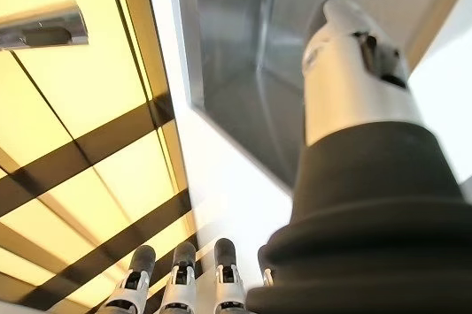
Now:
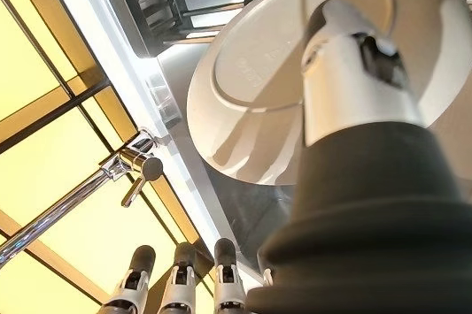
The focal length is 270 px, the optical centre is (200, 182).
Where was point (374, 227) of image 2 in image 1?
on the gripper
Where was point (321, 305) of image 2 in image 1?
on the gripper
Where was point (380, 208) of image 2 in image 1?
on the gripper
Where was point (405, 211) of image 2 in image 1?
on the gripper
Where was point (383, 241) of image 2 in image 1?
on the gripper
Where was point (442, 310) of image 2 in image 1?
on the gripper
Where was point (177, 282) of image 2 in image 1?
on the gripper
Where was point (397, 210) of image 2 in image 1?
on the gripper
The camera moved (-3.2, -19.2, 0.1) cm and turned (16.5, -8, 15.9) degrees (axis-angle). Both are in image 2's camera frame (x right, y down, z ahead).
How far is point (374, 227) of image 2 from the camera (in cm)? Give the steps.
Same point in image 1: it moves with the camera, so can't triangulate
Depth ≈ 4.7 cm
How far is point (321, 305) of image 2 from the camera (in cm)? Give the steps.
Same point in image 1: it moves with the camera, so can't triangulate
Depth ≈ 4.6 cm
